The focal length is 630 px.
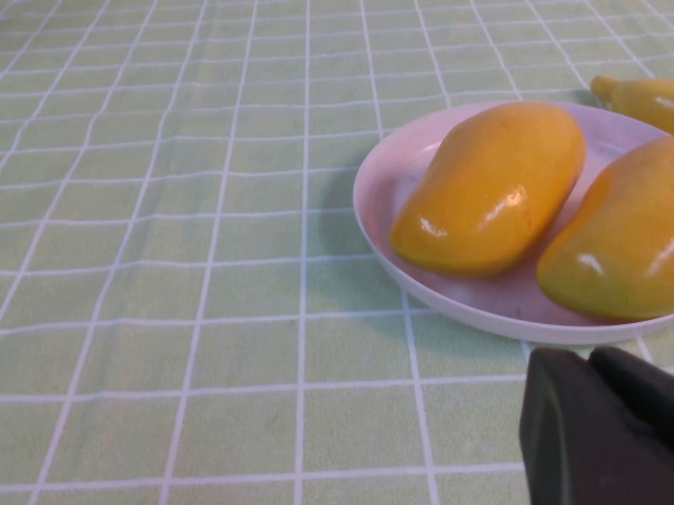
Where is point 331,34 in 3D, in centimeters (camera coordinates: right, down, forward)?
(-0.1, -19.2, 53.9)

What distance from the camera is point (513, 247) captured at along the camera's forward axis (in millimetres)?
279

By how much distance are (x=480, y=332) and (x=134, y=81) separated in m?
0.34

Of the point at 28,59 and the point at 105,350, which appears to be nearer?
the point at 105,350

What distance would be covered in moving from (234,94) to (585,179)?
0.822 feet

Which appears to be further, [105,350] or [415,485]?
[105,350]

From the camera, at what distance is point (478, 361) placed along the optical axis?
0.27m

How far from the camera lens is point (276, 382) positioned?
0.27 meters

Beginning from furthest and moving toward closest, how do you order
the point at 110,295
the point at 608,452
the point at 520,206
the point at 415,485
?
1. the point at 110,295
2. the point at 520,206
3. the point at 415,485
4. the point at 608,452

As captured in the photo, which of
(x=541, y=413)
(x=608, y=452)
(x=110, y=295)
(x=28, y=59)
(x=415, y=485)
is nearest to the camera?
(x=608, y=452)

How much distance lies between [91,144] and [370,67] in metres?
0.21

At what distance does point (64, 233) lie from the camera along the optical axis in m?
0.35

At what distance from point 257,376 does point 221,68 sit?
30.7 cm

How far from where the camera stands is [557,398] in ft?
0.31

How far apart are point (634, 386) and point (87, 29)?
584 mm

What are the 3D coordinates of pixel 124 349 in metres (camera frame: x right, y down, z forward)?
(-0.094, 0.040, 0.288)

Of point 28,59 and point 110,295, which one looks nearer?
point 110,295

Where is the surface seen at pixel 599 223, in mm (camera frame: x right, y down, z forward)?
(109, -15, 262)

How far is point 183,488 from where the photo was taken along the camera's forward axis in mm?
237

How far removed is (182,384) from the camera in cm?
27.2

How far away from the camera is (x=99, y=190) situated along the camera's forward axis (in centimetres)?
38.2

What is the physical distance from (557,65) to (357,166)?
0.19 meters

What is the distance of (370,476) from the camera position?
9.31 inches
